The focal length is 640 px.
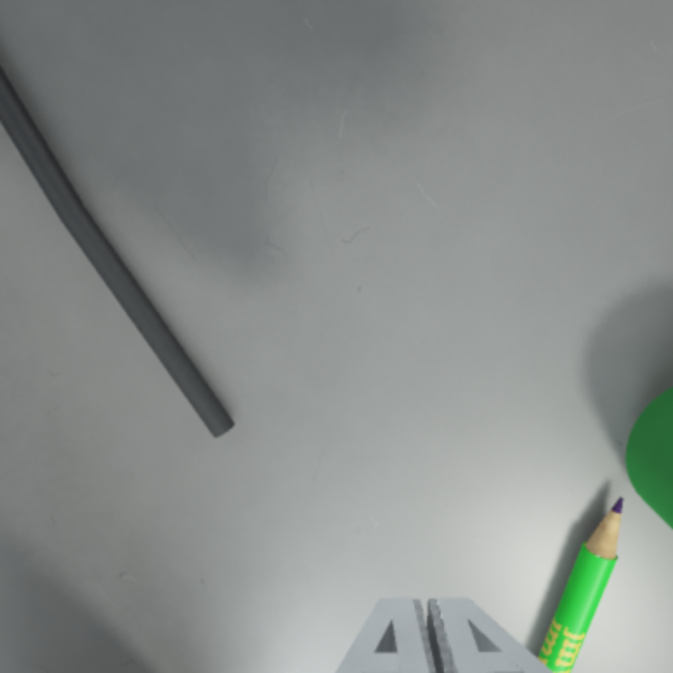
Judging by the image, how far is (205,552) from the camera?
0.16 m

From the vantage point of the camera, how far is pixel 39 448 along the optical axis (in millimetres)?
158

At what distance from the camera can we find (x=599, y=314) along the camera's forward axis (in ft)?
0.49

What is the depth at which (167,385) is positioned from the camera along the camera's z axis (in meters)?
0.15

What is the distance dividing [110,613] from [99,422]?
0.05 meters

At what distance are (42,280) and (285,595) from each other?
0.10m

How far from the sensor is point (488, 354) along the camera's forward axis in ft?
0.50

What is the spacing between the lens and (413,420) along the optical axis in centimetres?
15.5

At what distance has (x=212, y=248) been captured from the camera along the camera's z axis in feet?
0.48

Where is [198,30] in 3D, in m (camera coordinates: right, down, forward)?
(-0.029, -0.063, 0.139)

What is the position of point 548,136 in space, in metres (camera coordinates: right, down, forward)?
(0.046, -0.043, 0.142)

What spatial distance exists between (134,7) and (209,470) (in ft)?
0.34

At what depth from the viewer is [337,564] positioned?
0.535ft
